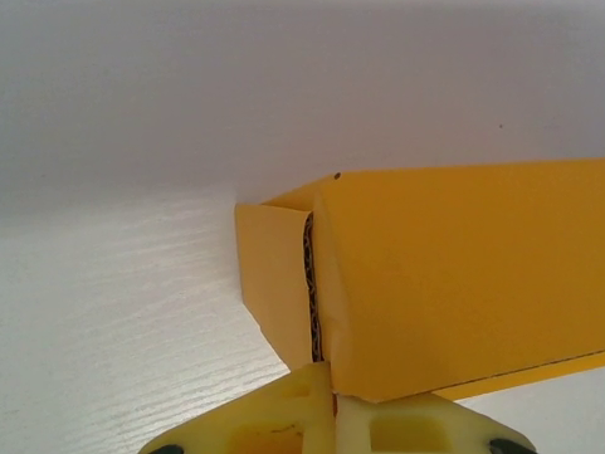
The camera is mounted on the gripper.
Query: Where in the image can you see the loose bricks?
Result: Not visible
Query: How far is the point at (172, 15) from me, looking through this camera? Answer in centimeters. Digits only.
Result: 17.3
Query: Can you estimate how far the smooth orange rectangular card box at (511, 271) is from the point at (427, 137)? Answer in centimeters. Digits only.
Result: 12.3
